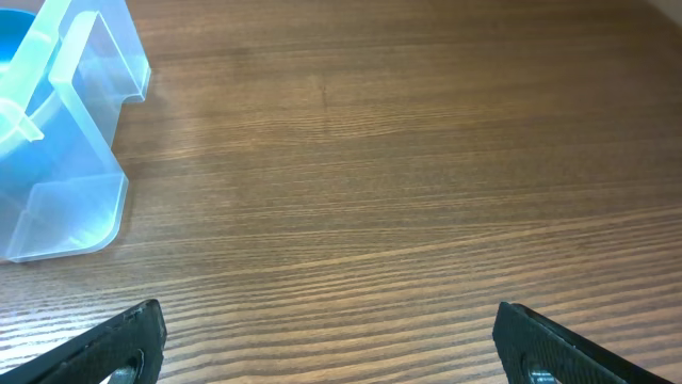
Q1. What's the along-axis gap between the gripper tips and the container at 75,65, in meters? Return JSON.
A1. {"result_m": 0.173}

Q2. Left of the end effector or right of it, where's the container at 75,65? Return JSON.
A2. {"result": "left"}

